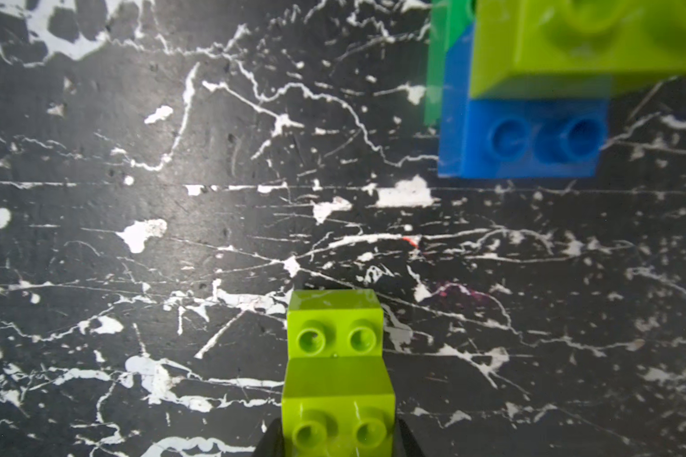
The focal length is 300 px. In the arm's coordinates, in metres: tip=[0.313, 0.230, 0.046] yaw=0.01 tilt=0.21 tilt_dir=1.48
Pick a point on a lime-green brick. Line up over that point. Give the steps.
Lime-green brick: at (592, 35)
Where the gripper would land: (341, 434)
Offset right in the picture: about 0.037 m
Offset up in the picture: about 0.094 m
Picture right, in the arm's axes = (cos(yaw), sin(yaw)) = (cos(0.01), sin(0.01)) = (1.000, 0.010)
Picture up, in the arm's axes = (-sin(yaw), cos(yaw)) = (-0.010, 1.000)
Move = offset right * picture right + offset up * picture up = 0.037 * (1.000, 0.010) + 0.094 * (-0.010, 1.000) = (0.036, 0.094) m
Goal = tip + move = (0.313, 0.230) + (0.036, 0.094) = (0.349, 0.324) m
Distance to move = sqrt(0.036^2 + 0.094^2) = 0.101 m
Lined up before the move (within 0.02 m)? 0.101 >= 0.02, so no
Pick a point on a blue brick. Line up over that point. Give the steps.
Blue brick: at (527, 138)
Where the gripper would land: (341, 434)
Offset right in the picture: about 0.039 m
Offset up in the picture: about 0.082 m
Picture right, in the arm's axes = (cos(yaw), sin(yaw)) = (cos(0.01), sin(0.01)) = (1.000, 0.010)
Picture up, in the arm's axes = (-sin(yaw), cos(yaw)) = (-0.010, 1.000)
Move = offset right * picture right + offset up * picture up = 0.039 * (1.000, 0.010) + 0.082 * (-0.010, 1.000) = (0.038, 0.082) m
Goal = tip + move = (0.313, 0.230) + (0.038, 0.082) = (0.351, 0.312) m
Distance to move = sqrt(0.038^2 + 0.082^2) = 0.090 m
Lined up before the move (within 0.02 m)? 0.090 >= 0.02, so no
